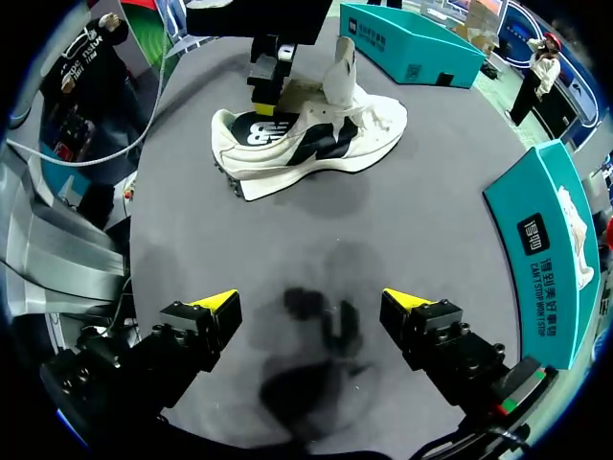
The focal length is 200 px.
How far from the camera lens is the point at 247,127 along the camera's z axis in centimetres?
21.8

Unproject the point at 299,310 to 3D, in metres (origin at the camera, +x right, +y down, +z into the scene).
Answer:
(-0.014, 0.105, 0.223)

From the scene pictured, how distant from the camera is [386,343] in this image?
0.660ft

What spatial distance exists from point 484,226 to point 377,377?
10.87 inches

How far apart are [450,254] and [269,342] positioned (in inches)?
10.45

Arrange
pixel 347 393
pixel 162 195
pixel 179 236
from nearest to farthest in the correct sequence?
pixel 347 393, pixel 179 236, pixel 162 195

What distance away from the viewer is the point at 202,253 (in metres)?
0.252

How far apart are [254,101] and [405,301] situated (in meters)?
0.218

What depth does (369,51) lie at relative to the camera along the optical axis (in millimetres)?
384

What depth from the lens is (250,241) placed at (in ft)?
0.834

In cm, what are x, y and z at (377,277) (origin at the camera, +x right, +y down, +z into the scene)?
(8.1, 6.9, 23.1)

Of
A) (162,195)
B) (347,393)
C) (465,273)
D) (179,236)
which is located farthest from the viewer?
(162,195)

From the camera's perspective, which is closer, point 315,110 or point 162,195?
point 315,110

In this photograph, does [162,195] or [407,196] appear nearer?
[407,196]

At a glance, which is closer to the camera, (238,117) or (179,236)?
(238,117)

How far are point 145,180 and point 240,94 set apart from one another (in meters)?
0.277

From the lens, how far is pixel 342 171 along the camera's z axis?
0.929 ft

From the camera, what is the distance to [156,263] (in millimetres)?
249

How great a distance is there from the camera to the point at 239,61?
0.439 meters

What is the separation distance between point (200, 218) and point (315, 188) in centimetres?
17.5

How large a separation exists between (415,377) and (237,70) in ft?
2.432

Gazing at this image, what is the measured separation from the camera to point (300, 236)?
25.4 centimetres

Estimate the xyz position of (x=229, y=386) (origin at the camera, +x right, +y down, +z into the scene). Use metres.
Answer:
(-0.108, 0.221, 0.186)
